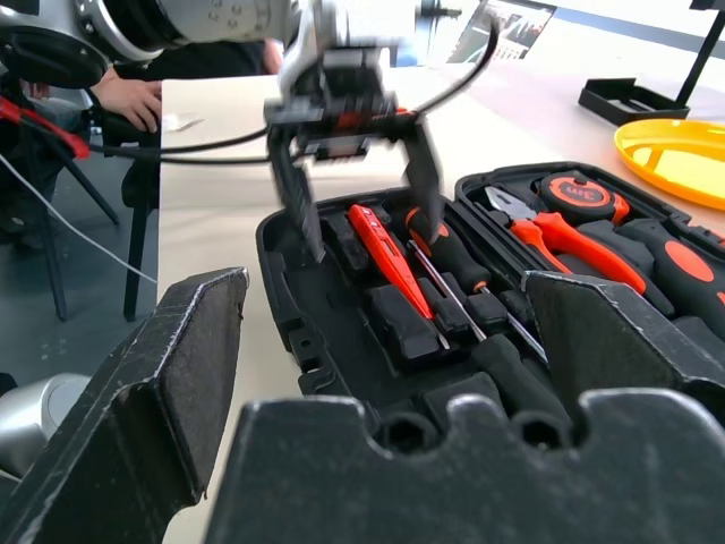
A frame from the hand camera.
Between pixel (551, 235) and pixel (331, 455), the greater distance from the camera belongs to pixel (551, 235).
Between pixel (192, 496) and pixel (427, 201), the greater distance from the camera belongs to pixel (427, 201).
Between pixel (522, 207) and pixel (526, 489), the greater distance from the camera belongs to pixel (522, 207).
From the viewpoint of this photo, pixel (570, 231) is 0.296 m away.
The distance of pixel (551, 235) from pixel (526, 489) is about 0.285 m.
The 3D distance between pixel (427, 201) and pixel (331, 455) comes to 0.244 m.
